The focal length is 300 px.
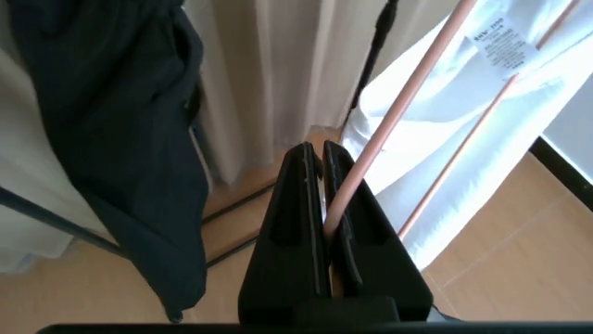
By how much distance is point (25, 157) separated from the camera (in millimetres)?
702

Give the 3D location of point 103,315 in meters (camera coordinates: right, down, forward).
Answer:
(-0.676, 0.532, 1.070)

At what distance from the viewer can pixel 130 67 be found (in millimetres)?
257

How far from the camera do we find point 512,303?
1.134 meters

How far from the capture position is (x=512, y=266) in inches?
47.34

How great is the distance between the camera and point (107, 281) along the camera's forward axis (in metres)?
1.125

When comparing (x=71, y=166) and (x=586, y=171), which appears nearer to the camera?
(x=71, y=166)

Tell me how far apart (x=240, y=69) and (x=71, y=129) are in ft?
2.161

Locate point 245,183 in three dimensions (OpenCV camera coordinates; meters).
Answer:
(-0.207, 0.071, 1.308)

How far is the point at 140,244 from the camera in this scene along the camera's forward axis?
13.03 inches

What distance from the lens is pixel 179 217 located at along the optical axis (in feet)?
1.438

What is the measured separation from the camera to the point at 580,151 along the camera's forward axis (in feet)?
4.199

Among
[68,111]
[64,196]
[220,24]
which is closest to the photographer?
[68,111]

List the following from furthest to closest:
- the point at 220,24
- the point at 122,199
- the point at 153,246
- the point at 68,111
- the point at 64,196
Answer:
the point at 64,196, the point at 220,24, the point at 153,246, the point at 122,199, the point at 68,111

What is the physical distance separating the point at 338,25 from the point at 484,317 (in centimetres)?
116.4

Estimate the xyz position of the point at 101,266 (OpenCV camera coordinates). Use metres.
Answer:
(-0.733, 0.383, 1.150)

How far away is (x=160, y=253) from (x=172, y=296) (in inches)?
4.31

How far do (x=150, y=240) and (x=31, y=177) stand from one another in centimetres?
65.8

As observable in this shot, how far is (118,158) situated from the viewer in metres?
0.263

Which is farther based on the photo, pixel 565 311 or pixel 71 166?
pixel 565 311

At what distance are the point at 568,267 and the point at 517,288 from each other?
0.836 ft

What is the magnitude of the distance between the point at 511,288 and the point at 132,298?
143.6 cm

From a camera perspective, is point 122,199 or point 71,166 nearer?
point 71,166
